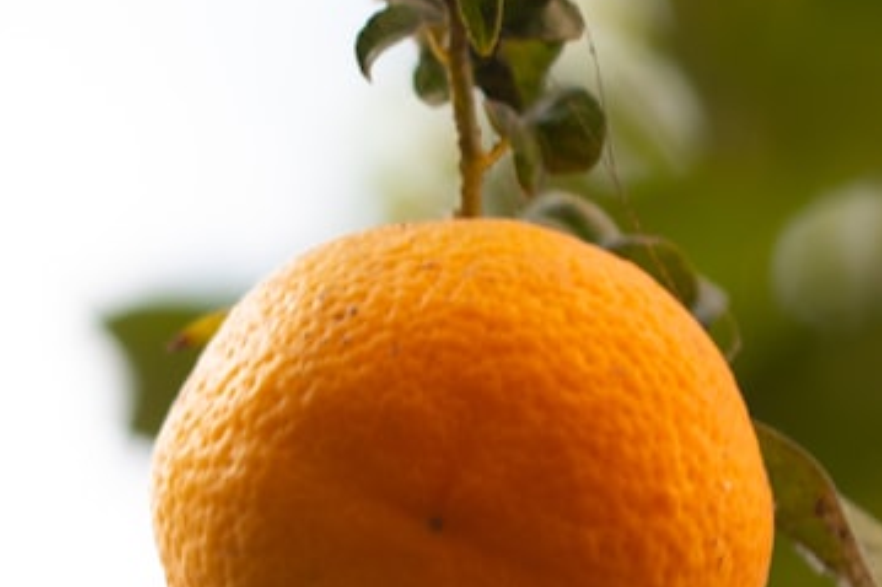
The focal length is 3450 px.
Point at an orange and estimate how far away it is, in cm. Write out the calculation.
Position in the image: (463, 514)
Opposite edges: (153, 465), (767, 563)
Apparent size = sqrt((767 - 153)^2 + (563 - 465)^2) = 622 px
Real size ≈ 6.4 cm
Depth = focal length * real size / apparent size = 3450 * 6.4 / 622 = 35.5 cm
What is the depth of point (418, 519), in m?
0.350
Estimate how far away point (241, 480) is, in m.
0.355
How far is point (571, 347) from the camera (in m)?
0.352
